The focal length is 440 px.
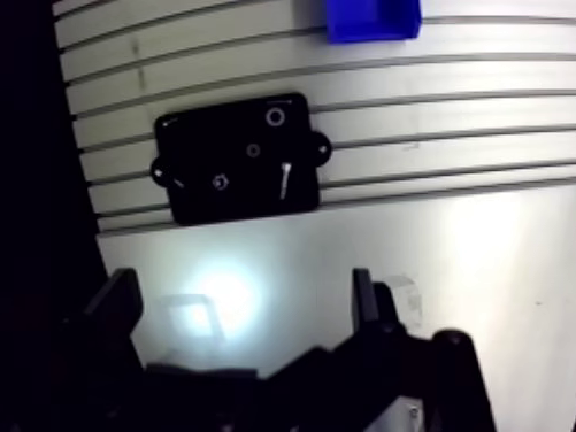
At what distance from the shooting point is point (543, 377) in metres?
0.639

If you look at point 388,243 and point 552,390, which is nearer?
point 388,243

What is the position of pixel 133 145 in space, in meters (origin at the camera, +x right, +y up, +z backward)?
(-0.213, 0.097, -0.576)

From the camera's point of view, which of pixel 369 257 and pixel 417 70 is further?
pixel 369 257

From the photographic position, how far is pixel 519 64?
1.617 ft

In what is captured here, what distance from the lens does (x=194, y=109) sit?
546 mm

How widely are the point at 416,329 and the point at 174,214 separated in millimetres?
386

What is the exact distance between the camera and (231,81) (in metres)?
0.540

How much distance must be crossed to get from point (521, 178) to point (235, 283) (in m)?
0.429

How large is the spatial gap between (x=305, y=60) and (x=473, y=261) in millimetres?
355

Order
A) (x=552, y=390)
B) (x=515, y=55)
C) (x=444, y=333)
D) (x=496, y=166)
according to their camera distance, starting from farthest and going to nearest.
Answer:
(x=552, y=390)
(x=496, y=166)
(x=515, y=55)
(x=444, y=333)

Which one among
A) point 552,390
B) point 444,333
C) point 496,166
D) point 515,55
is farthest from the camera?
point 552,390

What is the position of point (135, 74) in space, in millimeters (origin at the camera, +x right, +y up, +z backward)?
(-206, 189, -542)

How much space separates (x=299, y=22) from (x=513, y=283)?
47.1 cm

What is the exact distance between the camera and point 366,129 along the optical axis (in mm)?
543

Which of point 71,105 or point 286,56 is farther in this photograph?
point 71,105

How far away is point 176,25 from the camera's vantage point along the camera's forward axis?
0.517 m

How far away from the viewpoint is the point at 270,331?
0.641 metres

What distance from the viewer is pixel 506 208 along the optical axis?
1.801 ft

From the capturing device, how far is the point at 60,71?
1.804 feet

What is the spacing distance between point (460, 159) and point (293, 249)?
25.4 cm

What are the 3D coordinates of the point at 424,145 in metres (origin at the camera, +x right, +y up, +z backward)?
(0.175, 0.092, -0.543)

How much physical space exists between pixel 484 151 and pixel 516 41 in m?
0.155
